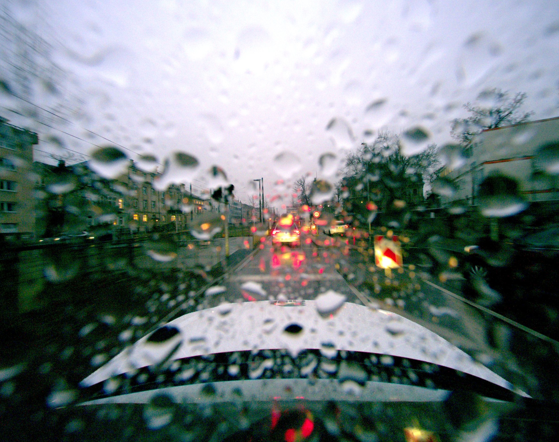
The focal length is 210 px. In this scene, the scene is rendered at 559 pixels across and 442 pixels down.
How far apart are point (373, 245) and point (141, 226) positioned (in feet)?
209

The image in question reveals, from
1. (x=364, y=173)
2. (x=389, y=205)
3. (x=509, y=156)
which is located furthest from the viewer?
(x=389, y=205)

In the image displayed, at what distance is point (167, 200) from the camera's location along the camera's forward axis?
68.6 meters

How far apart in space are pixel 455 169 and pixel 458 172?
4.84ft

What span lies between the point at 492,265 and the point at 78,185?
51204 millimetres

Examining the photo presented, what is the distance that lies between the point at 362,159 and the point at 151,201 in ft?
221

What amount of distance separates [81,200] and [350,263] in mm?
51939

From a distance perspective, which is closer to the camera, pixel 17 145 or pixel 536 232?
pixel 536 232

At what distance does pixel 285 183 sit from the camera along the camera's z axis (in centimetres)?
1900

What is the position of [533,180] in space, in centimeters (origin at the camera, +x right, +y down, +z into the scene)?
(2058, -320, 1663)

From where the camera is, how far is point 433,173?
15.4 feet

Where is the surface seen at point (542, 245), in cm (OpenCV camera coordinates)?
(399, 37, 312)

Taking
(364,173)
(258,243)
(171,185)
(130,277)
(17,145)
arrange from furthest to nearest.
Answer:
(171,185) → (258,243) → (130,277) → (364,173) → (17,145)

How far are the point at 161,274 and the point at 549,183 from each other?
89.0ft

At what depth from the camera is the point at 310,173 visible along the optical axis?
61.2 ft

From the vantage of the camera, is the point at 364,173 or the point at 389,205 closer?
the point at 364,173

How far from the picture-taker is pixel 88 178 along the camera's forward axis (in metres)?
36.4

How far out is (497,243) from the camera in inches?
158

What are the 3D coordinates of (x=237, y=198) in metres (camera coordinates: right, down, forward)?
(-1.75, -0.96, 9.00)

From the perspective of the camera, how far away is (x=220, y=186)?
892 centimetres

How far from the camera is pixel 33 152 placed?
3842 millimetres

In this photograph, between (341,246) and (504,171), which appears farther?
(504,171)

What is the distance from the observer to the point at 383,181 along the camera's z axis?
36.8 metres
